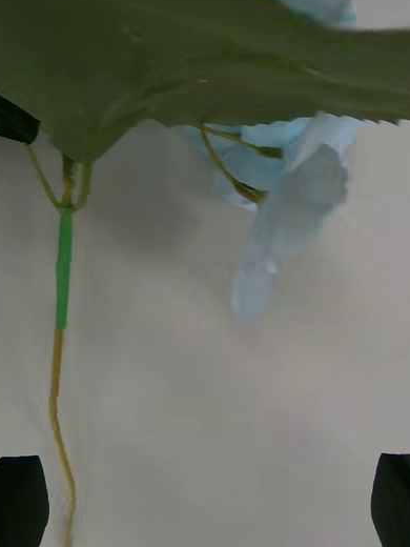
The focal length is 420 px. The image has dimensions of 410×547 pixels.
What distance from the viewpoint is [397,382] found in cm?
19.1

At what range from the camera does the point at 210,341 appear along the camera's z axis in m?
0.18

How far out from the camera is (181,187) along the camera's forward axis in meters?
0.16

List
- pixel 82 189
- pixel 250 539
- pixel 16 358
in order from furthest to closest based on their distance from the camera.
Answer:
pixel 250 539 → pixel 16 358 → pixel 82 189

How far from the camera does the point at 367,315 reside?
180 millimetres

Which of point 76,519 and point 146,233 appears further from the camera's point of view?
point 76,519

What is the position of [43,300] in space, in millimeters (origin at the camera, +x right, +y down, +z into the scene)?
(-70, 12, 179)

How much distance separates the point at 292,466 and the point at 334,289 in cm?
9.4

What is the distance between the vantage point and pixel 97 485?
0.21m

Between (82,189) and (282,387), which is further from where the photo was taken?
(282,387)

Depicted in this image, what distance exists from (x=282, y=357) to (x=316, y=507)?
0.09 m

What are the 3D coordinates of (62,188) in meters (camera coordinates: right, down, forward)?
(-0.056, -0.034, 0.162)

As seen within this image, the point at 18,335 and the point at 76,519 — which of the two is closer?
the point at 18,335

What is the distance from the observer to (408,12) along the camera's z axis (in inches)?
5.64

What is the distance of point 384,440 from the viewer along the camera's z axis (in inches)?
7.92

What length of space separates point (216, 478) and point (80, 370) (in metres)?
0.09

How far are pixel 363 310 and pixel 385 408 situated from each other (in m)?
0.05

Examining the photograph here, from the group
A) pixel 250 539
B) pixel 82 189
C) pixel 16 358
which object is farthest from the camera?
pixel 250 539

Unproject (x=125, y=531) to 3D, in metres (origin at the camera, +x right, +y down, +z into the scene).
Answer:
(-0.042, 0.138, 0.221)

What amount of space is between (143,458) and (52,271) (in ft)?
0.34

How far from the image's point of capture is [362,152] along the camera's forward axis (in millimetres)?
159

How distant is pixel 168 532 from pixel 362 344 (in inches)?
5.65

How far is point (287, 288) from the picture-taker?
0.580 feet
